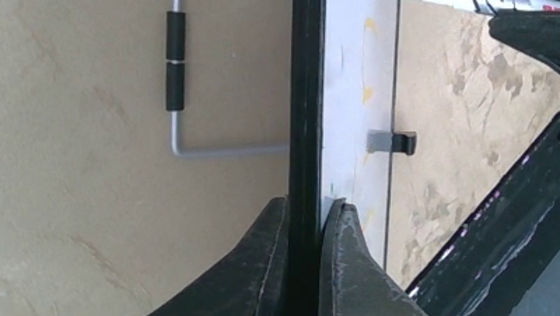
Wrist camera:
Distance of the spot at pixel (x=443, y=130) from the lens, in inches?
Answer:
18.1
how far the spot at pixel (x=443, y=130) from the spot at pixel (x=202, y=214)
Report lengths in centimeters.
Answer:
20.2
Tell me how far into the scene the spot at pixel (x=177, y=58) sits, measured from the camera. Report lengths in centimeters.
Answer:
34.0
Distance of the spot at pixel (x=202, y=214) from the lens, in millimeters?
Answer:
373
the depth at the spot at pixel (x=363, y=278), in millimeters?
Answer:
95
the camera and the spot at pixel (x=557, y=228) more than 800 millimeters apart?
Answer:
No.
